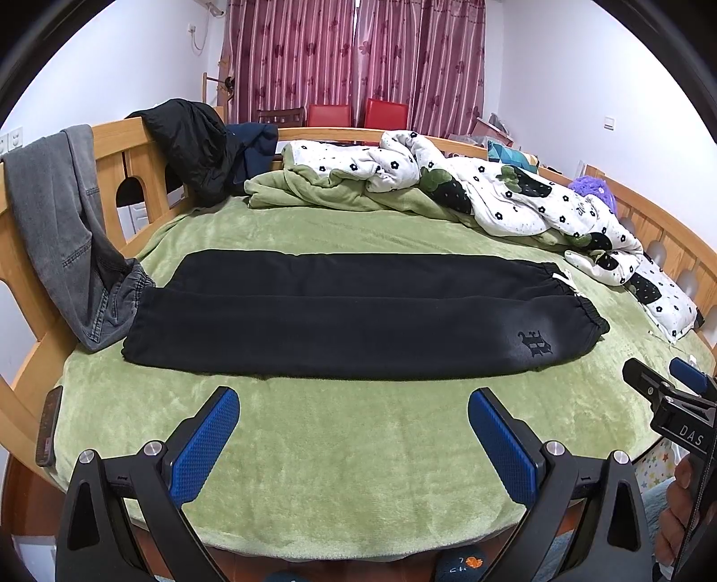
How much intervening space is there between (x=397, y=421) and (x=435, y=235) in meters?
0.583

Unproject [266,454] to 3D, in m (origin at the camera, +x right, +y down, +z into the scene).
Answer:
(-0.094, 0.155, 0.258)

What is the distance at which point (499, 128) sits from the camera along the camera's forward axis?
67.50 inches

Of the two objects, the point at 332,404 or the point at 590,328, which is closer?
the point at 332,404

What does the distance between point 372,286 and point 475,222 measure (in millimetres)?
530

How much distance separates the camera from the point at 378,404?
322 mm

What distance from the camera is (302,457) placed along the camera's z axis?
0.261 m

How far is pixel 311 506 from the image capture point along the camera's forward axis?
22.0 cm

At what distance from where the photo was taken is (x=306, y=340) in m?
0.379

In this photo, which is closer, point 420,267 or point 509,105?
point 420,267

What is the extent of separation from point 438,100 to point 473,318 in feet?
8.124

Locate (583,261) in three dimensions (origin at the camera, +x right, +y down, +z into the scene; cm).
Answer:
(78.7, -16.7, 69.0)

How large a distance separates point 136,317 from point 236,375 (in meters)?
0.211

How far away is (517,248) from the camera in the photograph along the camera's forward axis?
0.756 meters

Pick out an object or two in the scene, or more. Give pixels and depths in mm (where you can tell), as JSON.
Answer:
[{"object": "flowered quilt", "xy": [494, 191], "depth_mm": 788}, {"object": "phone", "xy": [49, 425]}, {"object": "black jacket", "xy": [192, 147], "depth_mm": 633}]

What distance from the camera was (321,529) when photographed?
0.202 metres

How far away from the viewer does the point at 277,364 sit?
13.73 inches

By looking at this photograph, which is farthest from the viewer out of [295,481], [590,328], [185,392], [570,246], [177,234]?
[570,246]
